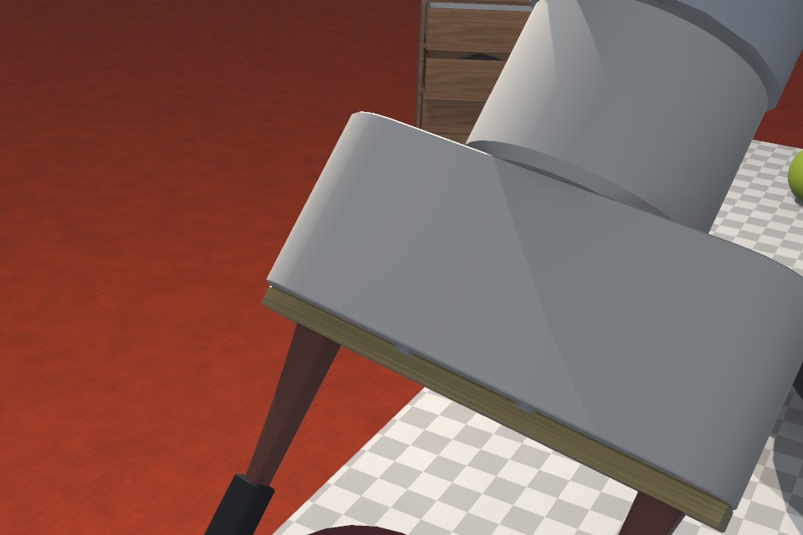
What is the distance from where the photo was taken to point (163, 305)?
7.333ft

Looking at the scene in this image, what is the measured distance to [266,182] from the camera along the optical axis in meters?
2.92

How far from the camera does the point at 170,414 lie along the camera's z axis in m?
1.86

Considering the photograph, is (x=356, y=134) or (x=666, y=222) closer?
(x=666, y=222)

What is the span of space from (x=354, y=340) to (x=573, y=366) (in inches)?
2.51

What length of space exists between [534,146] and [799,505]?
1.507 ft

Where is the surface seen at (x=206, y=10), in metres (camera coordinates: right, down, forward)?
(-0.938, -1.236, 4.937)

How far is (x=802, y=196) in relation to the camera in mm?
1044

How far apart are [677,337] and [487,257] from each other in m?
0.05

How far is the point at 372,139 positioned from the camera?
0.27 metres

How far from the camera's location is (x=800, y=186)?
3.409 ft

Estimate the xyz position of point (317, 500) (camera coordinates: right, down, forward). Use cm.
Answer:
(-4.9, 13.7, 60.3)

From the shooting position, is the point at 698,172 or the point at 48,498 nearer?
the point at 698,172

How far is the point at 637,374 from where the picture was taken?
0.23 m

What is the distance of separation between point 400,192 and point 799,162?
0.88m

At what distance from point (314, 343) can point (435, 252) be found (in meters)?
0.05

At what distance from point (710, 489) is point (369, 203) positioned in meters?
0.11

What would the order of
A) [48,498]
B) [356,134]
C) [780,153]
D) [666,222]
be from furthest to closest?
1. [48,498]
2. [780,153]
3. [356,134]
4. [666,222]

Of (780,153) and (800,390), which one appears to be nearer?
(800,390)

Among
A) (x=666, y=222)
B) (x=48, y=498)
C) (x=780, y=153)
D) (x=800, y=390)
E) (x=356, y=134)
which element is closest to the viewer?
(x=666, y=222)

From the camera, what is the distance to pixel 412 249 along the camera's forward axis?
0.25m

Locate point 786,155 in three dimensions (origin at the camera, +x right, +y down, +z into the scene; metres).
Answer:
(0.451, -0.131, 1.203)

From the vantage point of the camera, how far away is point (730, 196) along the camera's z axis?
1078 mm
